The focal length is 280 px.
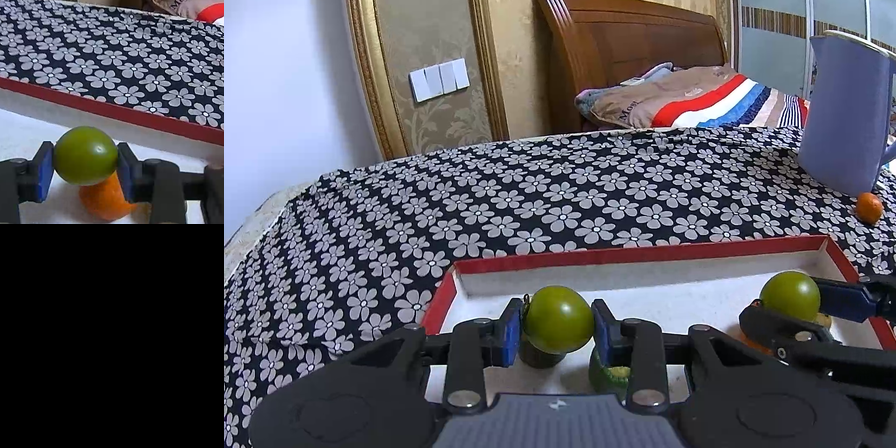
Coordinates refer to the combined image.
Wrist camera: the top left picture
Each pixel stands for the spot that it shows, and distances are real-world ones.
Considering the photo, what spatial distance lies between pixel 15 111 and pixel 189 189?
21.0cm

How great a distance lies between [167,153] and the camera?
9.66 inches

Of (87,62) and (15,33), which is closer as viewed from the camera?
(87,62)

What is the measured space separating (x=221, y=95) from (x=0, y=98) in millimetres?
251

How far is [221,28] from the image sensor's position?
1.615 ft

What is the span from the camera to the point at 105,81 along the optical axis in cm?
33.2

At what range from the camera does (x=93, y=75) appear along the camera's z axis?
0.339m

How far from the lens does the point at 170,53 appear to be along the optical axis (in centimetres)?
40.1

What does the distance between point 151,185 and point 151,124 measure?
14.0cm

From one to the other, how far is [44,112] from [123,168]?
0.154 m

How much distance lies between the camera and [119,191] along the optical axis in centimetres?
17.8

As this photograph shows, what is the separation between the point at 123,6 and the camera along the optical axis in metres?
1.178

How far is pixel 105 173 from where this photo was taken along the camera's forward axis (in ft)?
0.440

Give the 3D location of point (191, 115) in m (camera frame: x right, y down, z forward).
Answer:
(0.083, 0.005, 0.294)

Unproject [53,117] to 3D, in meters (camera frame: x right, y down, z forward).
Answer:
(-0.053, 0.005, 0.256)

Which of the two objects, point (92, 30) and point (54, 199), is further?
point (92, 30)

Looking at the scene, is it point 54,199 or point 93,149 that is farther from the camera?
point 54,199
